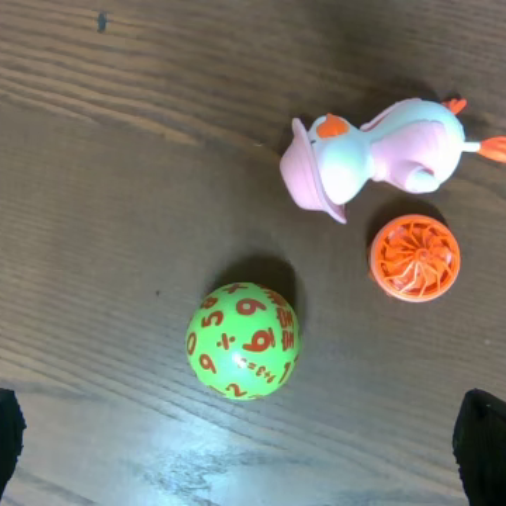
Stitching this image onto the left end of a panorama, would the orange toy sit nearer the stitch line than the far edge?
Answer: Yes
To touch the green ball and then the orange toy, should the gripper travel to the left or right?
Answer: Right
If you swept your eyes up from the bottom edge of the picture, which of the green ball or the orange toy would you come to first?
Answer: The green ball
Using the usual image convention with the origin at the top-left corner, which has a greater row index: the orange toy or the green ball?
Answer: The green ball
